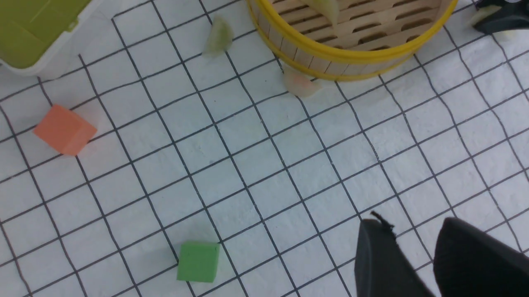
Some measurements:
1. Can you tell whether the pink dumpling located at column 299, row 84 is broader than 1 centimeter? Write 1 for yes and 0 for no.
1
2. Please estimate the real-world length of the pink dumpling located at column 299, row 84, taking its longest visible dimension. In centimetres, please. A rough figure will do.
4 centimeters or so.
3. How far do you reckon the green dumpling located at column 217, row 34 is from the pink dumpling located at column 299, row 84 in centimetres? A rough figure will do.
Approximately 11 centimeters.
4. How far does the camera sit from the pink dumpling located at column 299, row 84 in centimetres? A rough figure will do.
Depth: 41 centimeters.
